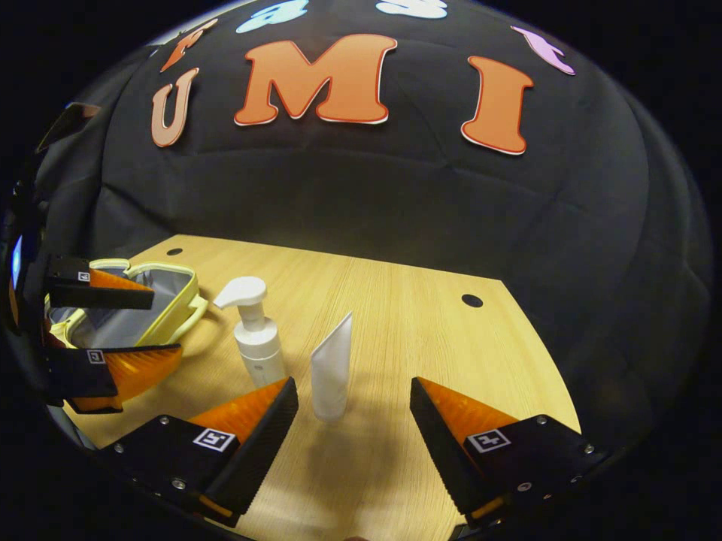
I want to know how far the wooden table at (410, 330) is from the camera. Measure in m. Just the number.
0.398

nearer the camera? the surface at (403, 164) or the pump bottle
pump bottle

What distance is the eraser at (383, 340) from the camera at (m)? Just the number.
not found

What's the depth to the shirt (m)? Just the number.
not in the image

